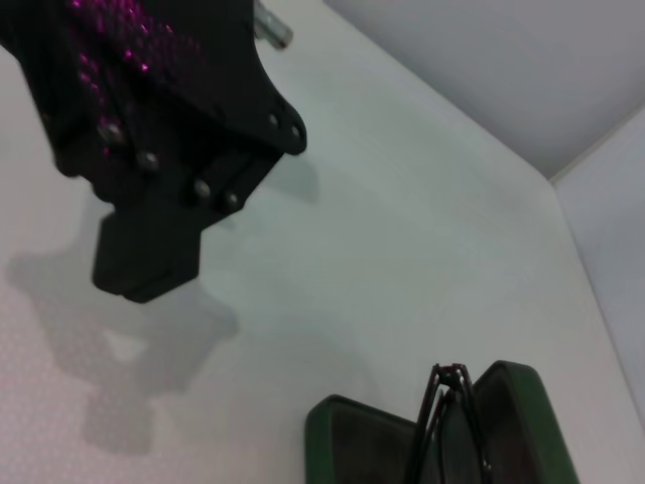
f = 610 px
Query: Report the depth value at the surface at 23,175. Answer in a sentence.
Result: The distance from the camera to the surface at 23,175 is 236 millimeters.
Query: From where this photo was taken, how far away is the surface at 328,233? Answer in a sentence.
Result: Relative to the camera, the surface at 328,233 sits at a depth of 341 millimeters.
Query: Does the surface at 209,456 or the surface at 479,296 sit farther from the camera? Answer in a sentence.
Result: Of the surface at 209,456 and the surface at 479,296, the one farther from the camera is the surface at 479,296.
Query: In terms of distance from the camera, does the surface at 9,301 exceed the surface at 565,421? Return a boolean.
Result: false
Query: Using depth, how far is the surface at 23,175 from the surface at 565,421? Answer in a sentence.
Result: The distance of the surface at 23,175 from the surface at 565,421 is about 339 millimeters.
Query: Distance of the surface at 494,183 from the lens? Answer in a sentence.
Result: In camera coordinates, the surface at 494,183 has a depth of 569 millimeters.
